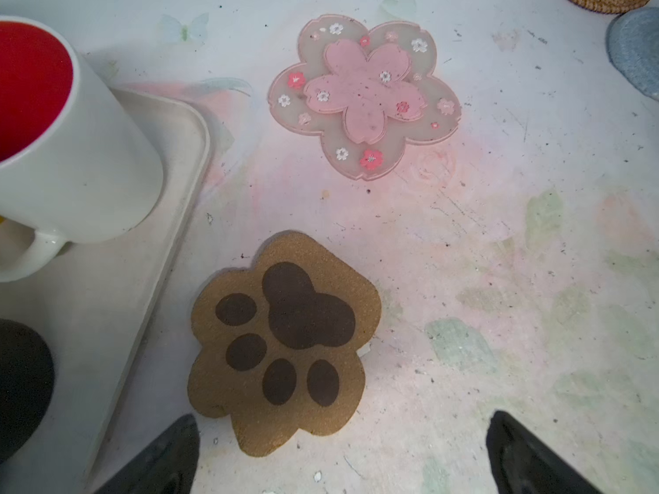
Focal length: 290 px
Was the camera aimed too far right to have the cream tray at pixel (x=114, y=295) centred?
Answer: yes
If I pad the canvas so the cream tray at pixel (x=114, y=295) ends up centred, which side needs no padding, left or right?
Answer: right
